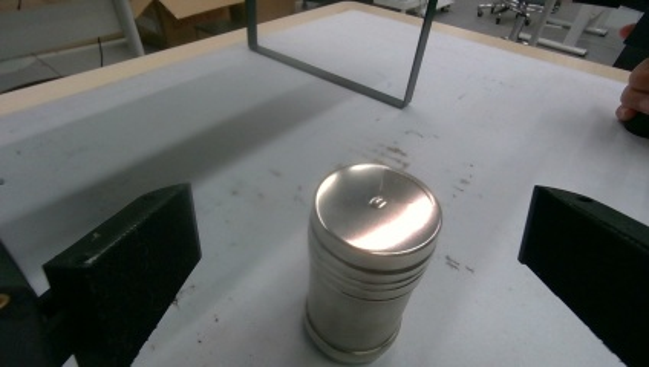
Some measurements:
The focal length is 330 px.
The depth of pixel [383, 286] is 9.8 centimeters.
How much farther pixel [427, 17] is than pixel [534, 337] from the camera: 10.8 centimeters.
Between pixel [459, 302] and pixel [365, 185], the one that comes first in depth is pixel [365, 185].
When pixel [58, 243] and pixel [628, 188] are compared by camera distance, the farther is pixel [628, 188].
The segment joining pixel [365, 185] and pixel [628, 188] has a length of 24.8 centimeters.
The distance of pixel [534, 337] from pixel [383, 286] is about 10.8 centimeters.
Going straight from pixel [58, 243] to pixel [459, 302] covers 21.4 centimeters.
